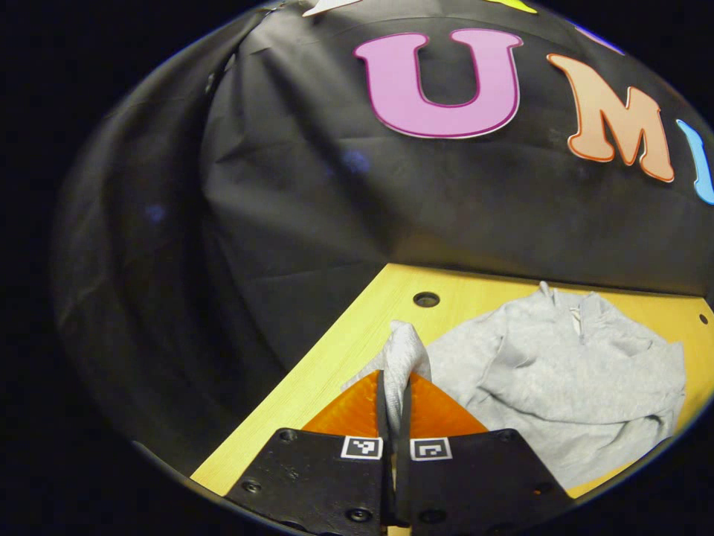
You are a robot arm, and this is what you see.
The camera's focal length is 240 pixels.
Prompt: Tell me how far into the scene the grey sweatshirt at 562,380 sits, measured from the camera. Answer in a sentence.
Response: The grey sweatshirt at 562,380 has a depth from the camera of 18.1 centimetres.

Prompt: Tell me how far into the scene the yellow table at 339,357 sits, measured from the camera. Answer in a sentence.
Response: The yellow table at 339,357 has a depth from the camera of 34.0 centimetres.

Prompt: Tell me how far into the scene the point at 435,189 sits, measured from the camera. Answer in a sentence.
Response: The point at 435,189 has a depth from the camera of 41.6 centimetres.

